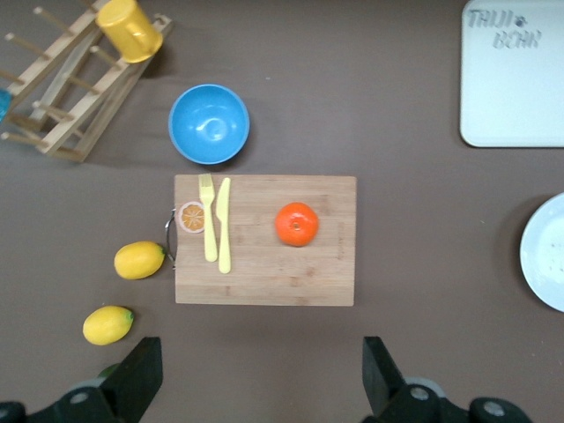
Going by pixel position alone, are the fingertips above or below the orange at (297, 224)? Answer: below
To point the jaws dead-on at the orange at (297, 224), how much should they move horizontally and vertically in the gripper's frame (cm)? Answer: 3.0 right / 1.2 up
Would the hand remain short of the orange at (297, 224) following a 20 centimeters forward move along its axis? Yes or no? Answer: yes
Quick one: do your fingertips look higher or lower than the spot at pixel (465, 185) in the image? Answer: lower
